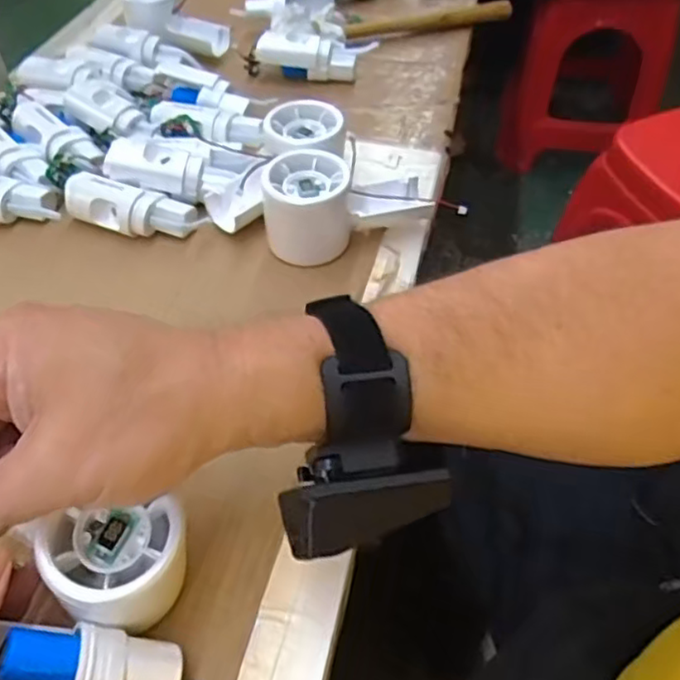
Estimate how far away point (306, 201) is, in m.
0.416
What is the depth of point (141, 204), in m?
0.454
